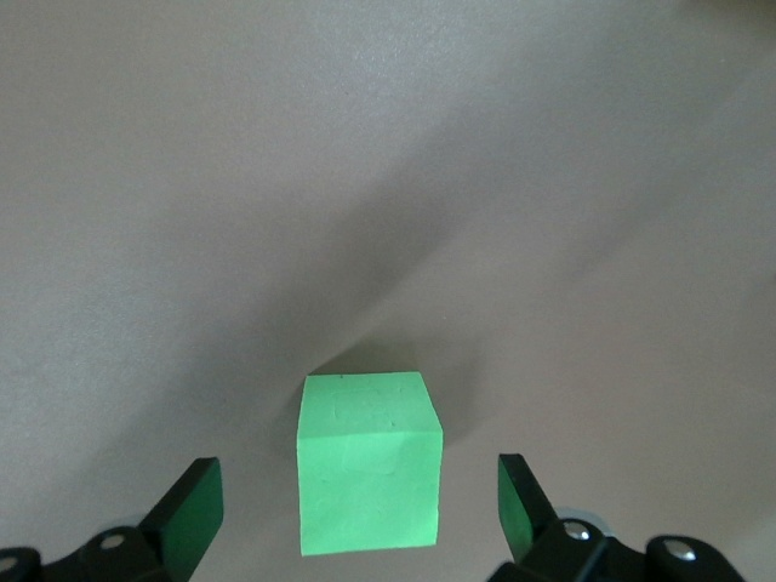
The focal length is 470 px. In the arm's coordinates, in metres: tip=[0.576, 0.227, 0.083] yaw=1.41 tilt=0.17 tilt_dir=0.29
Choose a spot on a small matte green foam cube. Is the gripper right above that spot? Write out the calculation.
Small matte green foam cube: pixel (370, 429)
Going straight down, the gripper lands at: (355, 363)
Gap right in the picture: about 0.005 m
Gap up in the picture: about -0.007 m
Picture right, in the arm's axes = (cos(yaw), sin(yaw)) = (cos(1.41), sin(1.41)) = (0.160, 0.987)
Picture up, in the arm's axes = (-sin(yaw), cos(yaw)) = (-0.987, 0.160)
Move = gap right * picture right + gap up * picture up = 0.005 * (0.160, 0.987) + (-0.007) * (-0.987, 0.160) = (0.008, 0.004) m
Target = tip + move = (0.576, 0.227) + (0.008, 0.004) = (0.584, 0.231) m
Length of the move = sqrt(0.008^2 + 0.004^2) = 0.009 m
Lined up (within 0.02 m)? 0.009 < 0.02, so yes
